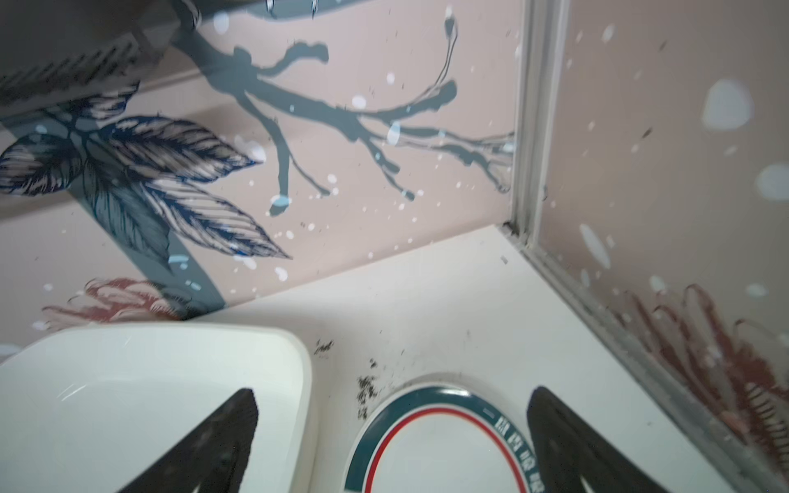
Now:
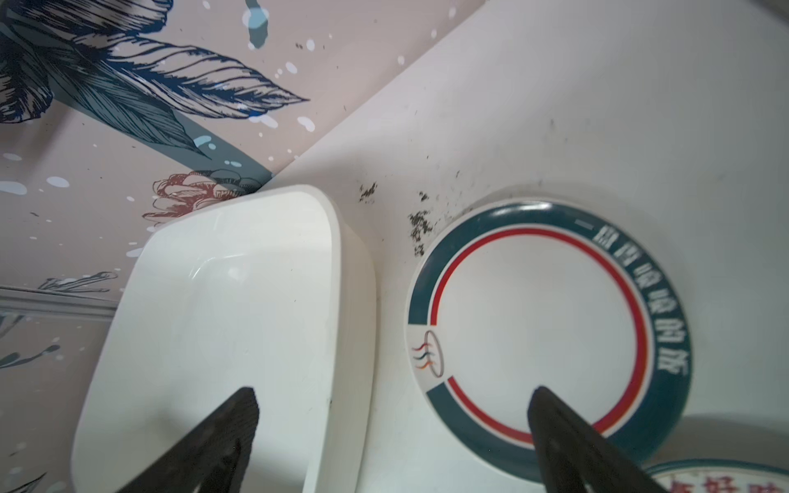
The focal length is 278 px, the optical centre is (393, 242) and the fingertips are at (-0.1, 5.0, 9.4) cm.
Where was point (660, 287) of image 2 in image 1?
[535, 471]
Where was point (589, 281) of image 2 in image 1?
[490, 461]
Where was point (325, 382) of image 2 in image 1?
out of view
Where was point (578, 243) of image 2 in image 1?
[485, 427]
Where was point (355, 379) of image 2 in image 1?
out of view
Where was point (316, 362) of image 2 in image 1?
out of view
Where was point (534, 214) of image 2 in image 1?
[456, 398]
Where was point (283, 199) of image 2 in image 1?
[255, 337]
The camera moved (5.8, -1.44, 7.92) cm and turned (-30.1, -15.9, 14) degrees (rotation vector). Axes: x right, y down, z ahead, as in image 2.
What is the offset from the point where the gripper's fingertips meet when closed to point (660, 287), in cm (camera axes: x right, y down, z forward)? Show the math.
Match in image 1: (535, 471)
Lens distortion: small, but non-square pixels can throw off triangulation
Depth by eye ≈ 16.7 cm
Right of the camera ≈ 16.2 cm
Down from the camera ≈ 2.6 cm
From the fingertips = (right, down, depth) - fingertips = (16.2, 2.6, 16.7) - (-0.1, 5.0, 9.4) = (16.3, -2.4, 7.3) cm
If I closed now, would that point be between the fingertips? no
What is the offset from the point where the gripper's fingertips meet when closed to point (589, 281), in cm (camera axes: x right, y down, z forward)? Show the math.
Match in image 1: (490, 461)
Lens distortion: small, but non-square pixels can throw off triangulation
Depth by eye ≈ 19.7 cm
Right of the camera ≈ 14.0 cm
Down from the camera ≈ 2.6 cm
From the fingertips = (right, down, depth) - fingertips = (14.0, 2.6, 19.7) - (-0.1, 5.0, 9.4) = (14.1, -2.4, 10.3) cm
If I closed now, would that point be between the fingertips? no
